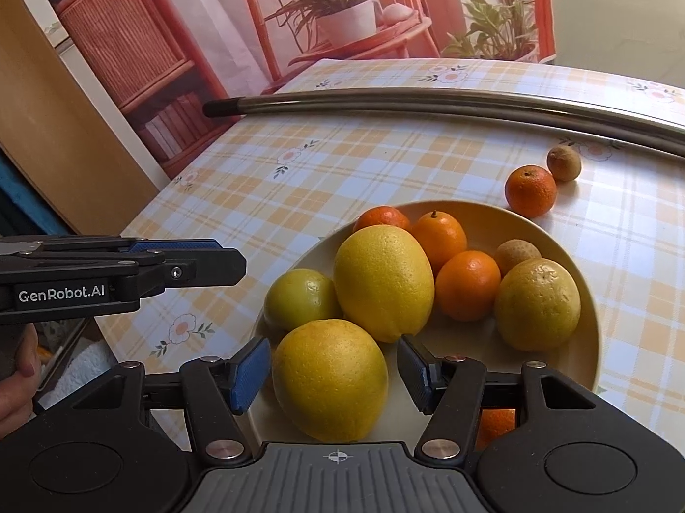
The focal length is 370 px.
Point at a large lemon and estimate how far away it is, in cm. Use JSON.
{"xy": [383, 284], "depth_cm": 17.8}
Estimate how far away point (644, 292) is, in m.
0.162
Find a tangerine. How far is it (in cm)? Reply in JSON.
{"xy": [529, 191], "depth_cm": 21.7}
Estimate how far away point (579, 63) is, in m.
0.954
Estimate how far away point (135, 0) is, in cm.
50.4
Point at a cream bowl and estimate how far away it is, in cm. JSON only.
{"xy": [591, 354], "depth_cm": 13.9}
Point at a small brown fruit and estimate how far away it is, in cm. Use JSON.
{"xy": [563, 163], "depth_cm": 22.5}
